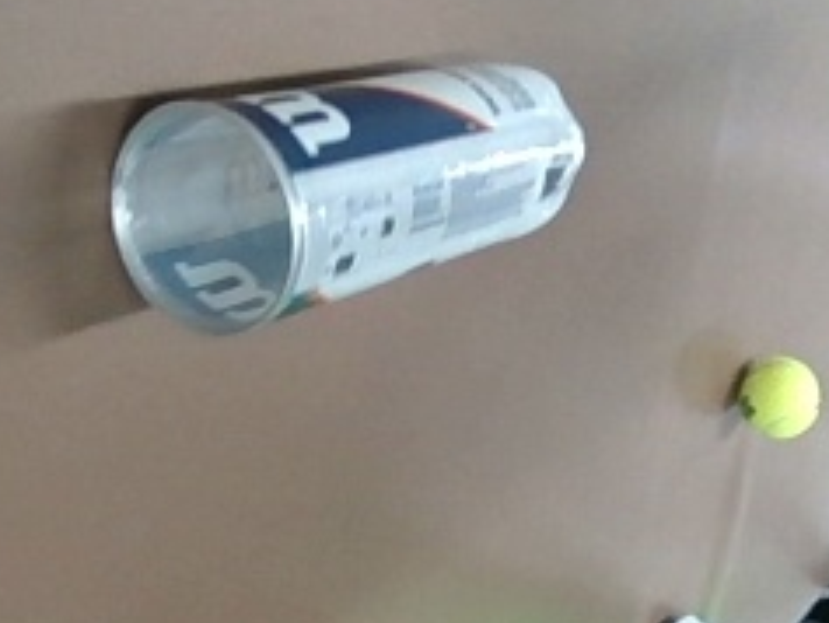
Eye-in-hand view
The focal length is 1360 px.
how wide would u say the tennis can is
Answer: Approx. 73 millimeters
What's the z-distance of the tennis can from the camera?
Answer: Approx. 454 millimeters
